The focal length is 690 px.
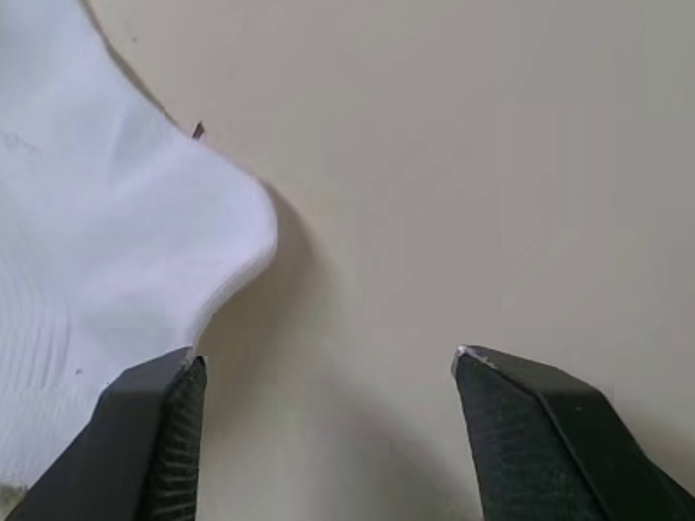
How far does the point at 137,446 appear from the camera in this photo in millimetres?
66

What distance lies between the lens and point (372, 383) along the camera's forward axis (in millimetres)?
127

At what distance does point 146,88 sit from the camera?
187 mm

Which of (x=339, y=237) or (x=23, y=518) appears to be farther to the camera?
(x=339, y=237)

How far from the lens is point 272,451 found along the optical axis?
0.128 meters

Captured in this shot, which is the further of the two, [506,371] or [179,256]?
[179,256]

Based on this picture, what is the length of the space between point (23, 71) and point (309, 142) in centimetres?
11.1

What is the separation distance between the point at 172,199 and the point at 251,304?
3.5cm

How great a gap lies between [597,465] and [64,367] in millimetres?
115

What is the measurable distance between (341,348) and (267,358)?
16 millimetres

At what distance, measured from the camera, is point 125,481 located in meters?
0.062

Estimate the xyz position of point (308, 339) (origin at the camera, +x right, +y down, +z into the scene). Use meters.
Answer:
(-0.008, 0.016, 0.136)

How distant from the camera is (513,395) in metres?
0.081

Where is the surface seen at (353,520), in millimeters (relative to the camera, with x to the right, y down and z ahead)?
(1, 45, 118)

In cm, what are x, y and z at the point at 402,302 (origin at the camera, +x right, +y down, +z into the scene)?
(1.0, 0.8, 13.2)

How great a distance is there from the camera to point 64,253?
0.549ft

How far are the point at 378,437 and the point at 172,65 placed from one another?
0.119 meters

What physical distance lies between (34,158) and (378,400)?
0.412ft

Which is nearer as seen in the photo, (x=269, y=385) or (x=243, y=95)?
(x=269, y=385)

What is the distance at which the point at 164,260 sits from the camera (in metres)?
0.146

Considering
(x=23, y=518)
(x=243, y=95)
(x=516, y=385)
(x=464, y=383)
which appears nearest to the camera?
(x=23, y=518)

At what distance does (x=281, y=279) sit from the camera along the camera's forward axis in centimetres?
14.4

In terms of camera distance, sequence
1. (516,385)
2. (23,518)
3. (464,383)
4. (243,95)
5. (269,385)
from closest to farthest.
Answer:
(23,518), (516,385), (464,383), (269,385), (243,95)
